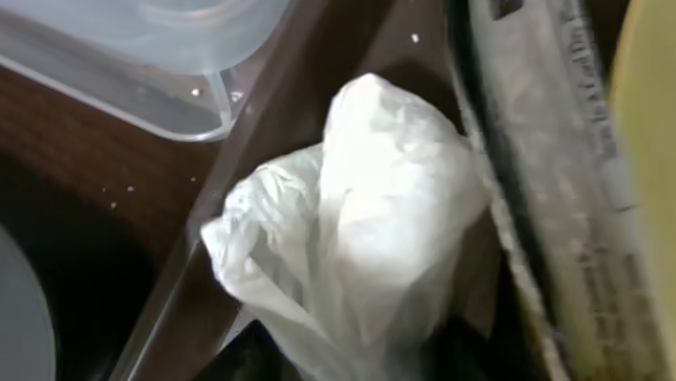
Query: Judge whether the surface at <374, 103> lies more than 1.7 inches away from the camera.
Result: yes
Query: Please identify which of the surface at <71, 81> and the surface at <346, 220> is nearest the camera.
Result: the surface at <346, 220>
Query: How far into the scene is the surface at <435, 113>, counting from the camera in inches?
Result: 3.1 inches
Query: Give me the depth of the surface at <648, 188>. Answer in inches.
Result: 3.5 inches
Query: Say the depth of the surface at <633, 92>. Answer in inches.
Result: 3.4 inches
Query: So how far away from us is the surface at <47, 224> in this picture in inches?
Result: 4.2 inches
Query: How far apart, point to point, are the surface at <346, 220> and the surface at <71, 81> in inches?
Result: 2.9 inches
